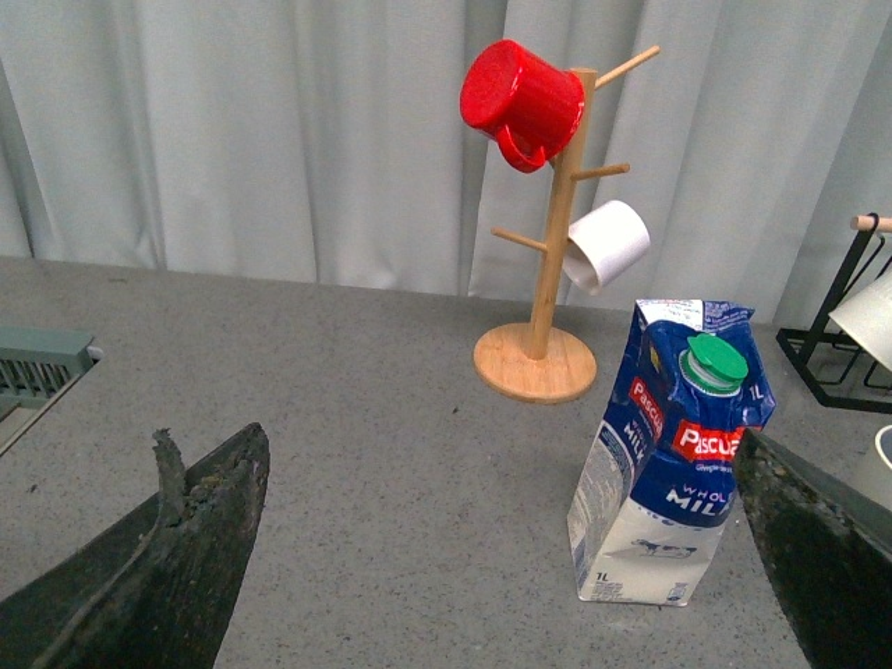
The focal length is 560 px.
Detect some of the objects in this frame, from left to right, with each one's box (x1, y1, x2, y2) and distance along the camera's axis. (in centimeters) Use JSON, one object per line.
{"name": "red mug", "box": [460, 39, 585, 173], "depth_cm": 40.4}
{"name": "wooden mug tree", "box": [474, 46, 659, 404], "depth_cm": 58.7}
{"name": "white mug", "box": [563, 201, 649, 295], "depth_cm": 51.1}
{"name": "blue and white milk carton", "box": [567, 300, 775, 606], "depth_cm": 30.0}
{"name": "black wire rack", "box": [776, 213, 892, 414], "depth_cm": 56.1}
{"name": "white mug", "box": [852, 425, 892, 510], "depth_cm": 37.7}

